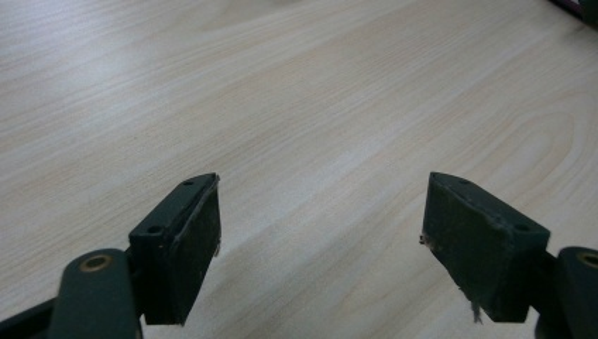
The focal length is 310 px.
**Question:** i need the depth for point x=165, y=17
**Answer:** 198 mm.

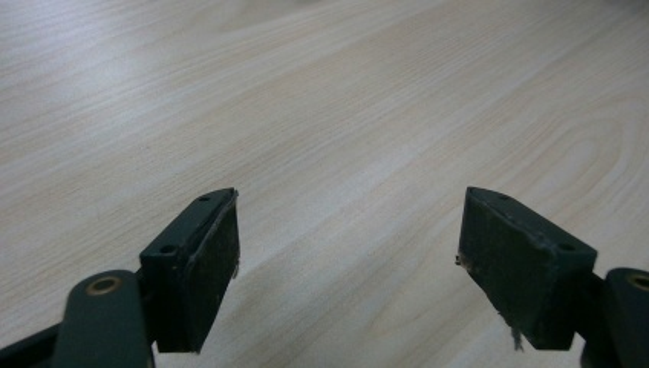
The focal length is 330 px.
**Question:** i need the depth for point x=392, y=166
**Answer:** 153 mm.

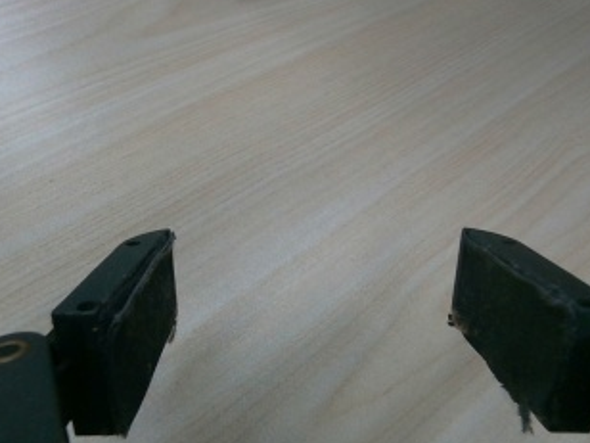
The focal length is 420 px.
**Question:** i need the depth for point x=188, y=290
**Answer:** 129 mm.

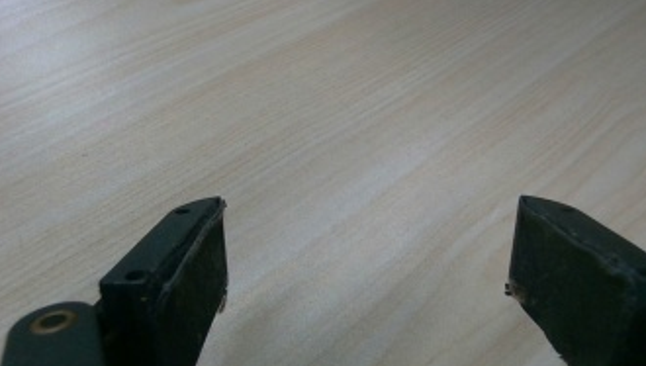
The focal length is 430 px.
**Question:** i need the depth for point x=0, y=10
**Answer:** 189 mm.

